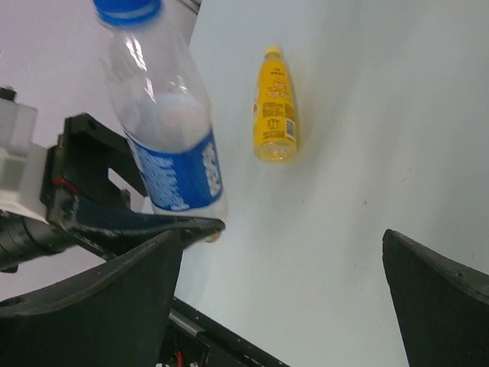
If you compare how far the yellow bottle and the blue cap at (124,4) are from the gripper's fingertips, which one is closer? The blue cap
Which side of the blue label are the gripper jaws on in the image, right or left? Right
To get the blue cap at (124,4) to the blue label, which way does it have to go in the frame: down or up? Down
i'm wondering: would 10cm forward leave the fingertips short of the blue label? Nope
